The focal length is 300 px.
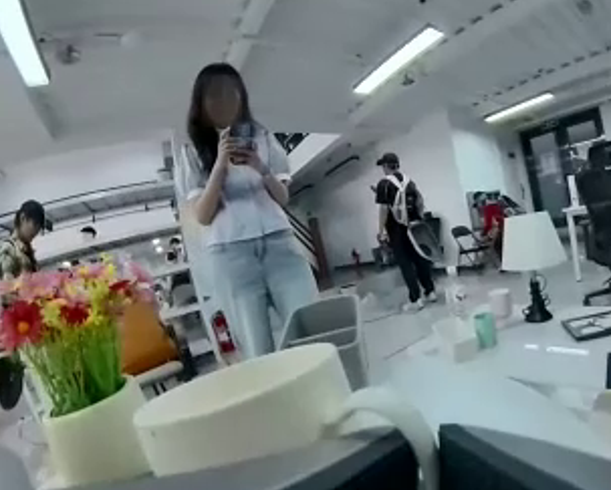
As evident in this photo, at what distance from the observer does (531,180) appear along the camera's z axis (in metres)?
4.658

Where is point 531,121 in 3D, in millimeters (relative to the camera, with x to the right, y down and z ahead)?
(3996, -2494, 4456)

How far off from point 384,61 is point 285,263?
8.445 feet

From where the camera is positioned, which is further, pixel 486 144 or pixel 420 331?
pixel 486 144

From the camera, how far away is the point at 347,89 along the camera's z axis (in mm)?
4073

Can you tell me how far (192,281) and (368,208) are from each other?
12.280 ft

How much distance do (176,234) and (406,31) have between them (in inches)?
134.08

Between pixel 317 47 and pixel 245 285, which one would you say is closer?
pixel 245 285

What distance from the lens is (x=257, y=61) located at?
10.700ft

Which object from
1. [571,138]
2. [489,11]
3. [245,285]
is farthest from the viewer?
[571,138]

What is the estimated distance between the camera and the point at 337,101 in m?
4.392

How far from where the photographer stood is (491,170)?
4.661m

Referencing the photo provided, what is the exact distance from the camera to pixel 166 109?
3907 millimetres

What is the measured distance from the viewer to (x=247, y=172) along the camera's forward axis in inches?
48.49

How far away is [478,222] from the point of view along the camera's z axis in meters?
4.469

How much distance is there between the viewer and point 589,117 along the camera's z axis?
364.7 centimetres

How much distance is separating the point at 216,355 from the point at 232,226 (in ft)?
8.233

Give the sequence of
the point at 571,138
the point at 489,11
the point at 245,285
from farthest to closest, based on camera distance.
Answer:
the point at 571,138, the point at 489,11, the point at 245,285

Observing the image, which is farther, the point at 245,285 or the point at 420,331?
the point at 420,331

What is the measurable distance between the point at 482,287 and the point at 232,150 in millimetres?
3434

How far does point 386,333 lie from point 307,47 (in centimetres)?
309.6

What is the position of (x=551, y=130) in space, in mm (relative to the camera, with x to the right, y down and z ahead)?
(4280, -2315, 4201)

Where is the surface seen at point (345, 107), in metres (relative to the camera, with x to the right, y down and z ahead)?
(0.526, -2.143, 4.635)
